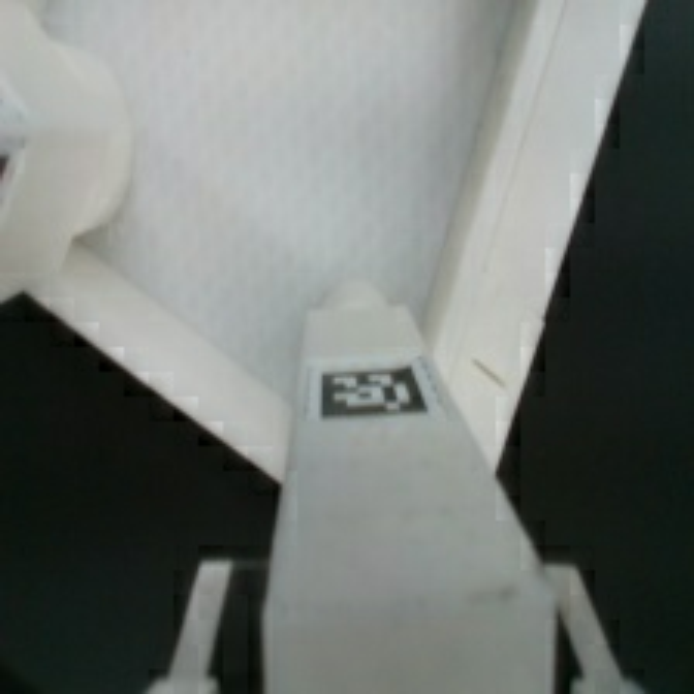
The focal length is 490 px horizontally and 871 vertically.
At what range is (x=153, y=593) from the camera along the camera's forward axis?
199 millimetres

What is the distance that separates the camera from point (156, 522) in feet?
0.641

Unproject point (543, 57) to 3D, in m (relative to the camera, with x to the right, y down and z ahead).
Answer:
(0.058, -0.048, 0.148)

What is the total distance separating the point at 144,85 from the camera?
0.573 ft

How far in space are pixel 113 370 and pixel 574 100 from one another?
0.170 metres

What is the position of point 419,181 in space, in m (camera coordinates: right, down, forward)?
(0.025, -0.033, 0.177)

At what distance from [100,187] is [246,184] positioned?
0.156 feet

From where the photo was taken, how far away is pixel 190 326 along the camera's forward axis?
18.5 centimetres

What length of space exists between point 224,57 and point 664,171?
6.25 inches

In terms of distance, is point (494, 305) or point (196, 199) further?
point (196, 199)

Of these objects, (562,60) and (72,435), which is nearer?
(562,60)

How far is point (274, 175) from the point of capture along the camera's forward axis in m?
0.178

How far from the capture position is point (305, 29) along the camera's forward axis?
0.171 metres

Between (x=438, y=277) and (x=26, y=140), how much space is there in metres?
0.122

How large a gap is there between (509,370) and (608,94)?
2.13 inches

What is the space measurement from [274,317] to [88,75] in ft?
0.249

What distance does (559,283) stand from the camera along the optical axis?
181 millimetres

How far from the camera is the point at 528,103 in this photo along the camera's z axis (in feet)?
0.490

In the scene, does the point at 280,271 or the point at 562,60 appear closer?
the point at 562,60

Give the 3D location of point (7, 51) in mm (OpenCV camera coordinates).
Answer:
(-90, -43, 127)

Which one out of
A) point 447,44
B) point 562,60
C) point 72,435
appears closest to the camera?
point 562,60

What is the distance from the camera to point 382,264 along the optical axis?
18.1 centimetres

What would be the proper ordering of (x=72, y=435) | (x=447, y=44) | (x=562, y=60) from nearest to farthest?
(x=562, y=60) → (x=447, y=44) → (x=72, y=435)
